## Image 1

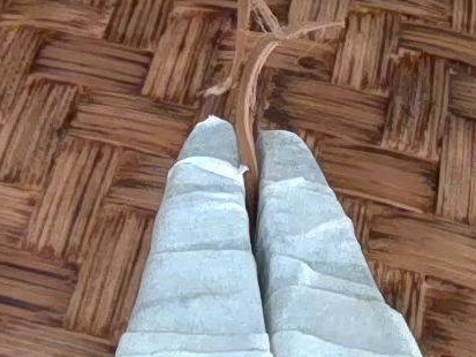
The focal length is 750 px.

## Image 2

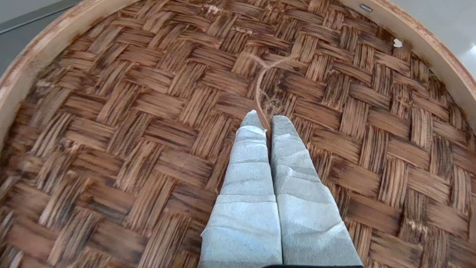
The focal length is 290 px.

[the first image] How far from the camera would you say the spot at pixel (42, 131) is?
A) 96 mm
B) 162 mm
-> B
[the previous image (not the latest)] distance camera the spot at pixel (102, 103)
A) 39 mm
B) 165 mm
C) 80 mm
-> B
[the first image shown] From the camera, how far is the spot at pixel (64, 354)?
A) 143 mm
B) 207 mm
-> A
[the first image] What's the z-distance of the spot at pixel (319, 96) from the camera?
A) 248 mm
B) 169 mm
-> B
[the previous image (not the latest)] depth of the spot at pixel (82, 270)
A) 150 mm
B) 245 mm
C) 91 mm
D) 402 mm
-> A
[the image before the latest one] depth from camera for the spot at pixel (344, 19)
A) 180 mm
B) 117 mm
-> A
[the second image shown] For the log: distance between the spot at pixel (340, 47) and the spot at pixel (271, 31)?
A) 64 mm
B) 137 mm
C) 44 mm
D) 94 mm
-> C
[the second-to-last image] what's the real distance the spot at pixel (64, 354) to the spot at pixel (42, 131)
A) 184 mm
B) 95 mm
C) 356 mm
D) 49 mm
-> D
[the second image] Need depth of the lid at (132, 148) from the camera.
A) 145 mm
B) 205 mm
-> A
